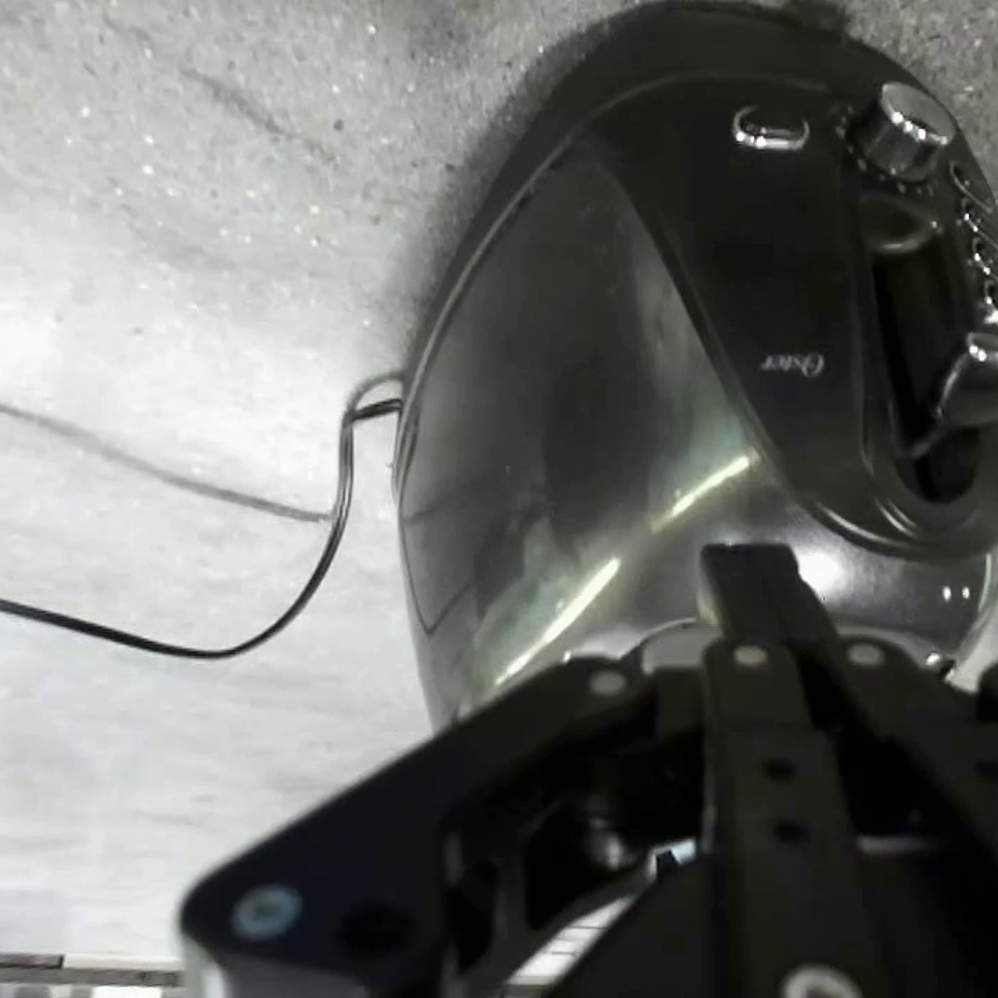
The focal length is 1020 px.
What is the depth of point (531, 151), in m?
0.316
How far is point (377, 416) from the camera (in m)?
0.457
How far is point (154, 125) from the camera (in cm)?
33.2
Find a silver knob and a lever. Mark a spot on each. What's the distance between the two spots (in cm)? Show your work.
Silver knob: at (904, 132), depth: about 26.5 cm
Lever: at (990, 383), depth: about 25.1 cm
Difference across the image: about 6.9 cm
Depth difference = 26.5 - 25.1 = 1.4 cm
Distance = sqrt(difference across the image^2 + depth difference^2) = sqrt(6.9^2 + 1.4^2) = 7.0 cm
